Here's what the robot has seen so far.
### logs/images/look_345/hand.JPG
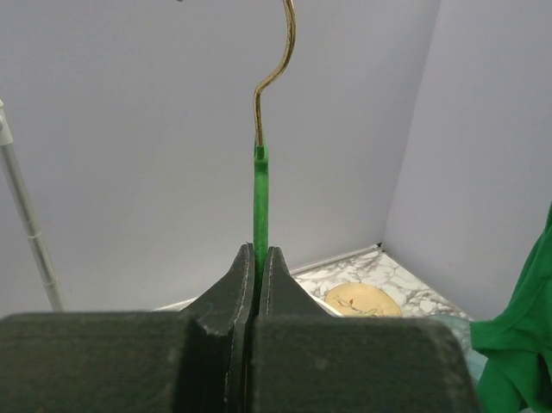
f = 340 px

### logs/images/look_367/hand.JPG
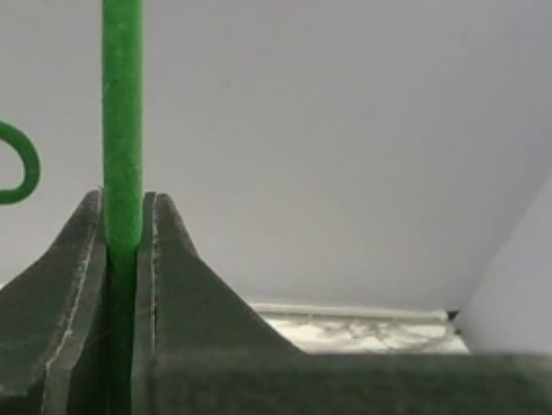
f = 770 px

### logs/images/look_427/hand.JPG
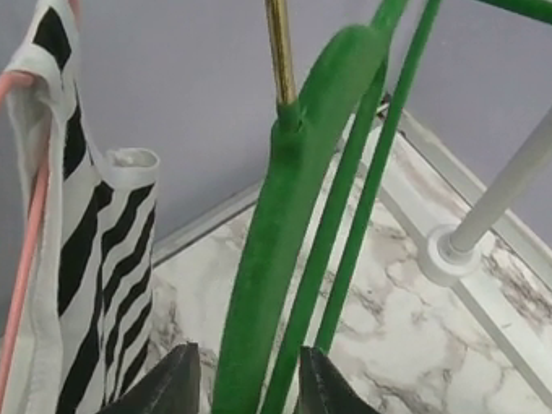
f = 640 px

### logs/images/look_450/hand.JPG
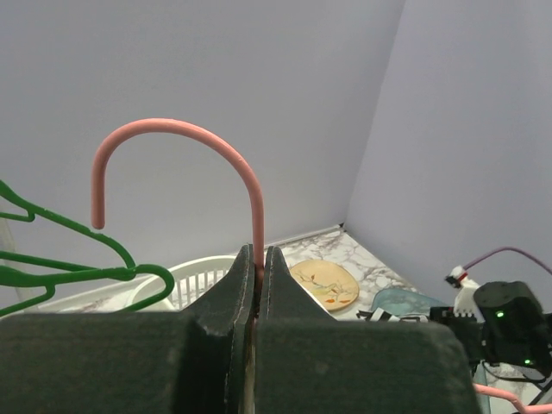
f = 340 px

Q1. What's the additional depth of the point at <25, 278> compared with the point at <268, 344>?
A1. 27.7 cm

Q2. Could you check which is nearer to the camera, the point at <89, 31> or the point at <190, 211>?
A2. The point at <89, 31>

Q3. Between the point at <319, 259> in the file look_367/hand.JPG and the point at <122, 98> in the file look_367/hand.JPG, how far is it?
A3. 100.6 cm

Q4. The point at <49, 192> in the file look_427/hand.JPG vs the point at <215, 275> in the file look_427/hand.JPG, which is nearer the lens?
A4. The point at <49, 192> in the file look_427/hand.JPG

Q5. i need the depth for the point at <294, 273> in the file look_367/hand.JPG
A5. 110.8 cm

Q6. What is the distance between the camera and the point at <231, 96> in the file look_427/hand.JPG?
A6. 54.9 cm

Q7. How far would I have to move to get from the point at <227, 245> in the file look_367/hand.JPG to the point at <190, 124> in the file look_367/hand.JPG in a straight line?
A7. 20.8 cm

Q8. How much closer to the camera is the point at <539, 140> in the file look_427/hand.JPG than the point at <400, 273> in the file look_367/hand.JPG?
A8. 72.8 cm

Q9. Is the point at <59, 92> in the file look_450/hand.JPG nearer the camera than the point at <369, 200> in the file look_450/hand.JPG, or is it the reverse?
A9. The point at <59, 92> in the file look_450/hand.JPG

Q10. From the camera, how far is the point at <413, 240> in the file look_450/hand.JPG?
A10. 106.5 cm

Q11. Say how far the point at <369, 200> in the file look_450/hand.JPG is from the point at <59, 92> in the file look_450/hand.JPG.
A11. 94.0 cm

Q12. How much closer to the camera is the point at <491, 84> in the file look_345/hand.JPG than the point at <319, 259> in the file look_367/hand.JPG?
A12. 29.2 cm

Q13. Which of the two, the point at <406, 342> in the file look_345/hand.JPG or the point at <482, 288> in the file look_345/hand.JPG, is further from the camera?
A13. The point at <482, 288> in the file look_345/hand.JPG

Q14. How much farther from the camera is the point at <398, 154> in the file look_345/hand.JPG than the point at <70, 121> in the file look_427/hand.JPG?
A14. 82.6 cm

